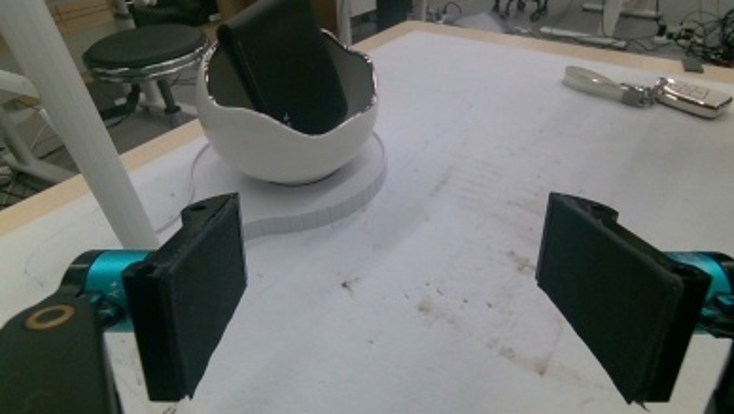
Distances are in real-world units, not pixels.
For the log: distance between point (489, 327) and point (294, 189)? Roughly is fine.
7in
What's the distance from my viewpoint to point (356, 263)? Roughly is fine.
11in
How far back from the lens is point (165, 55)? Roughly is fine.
39in
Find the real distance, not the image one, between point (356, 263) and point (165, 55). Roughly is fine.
38in
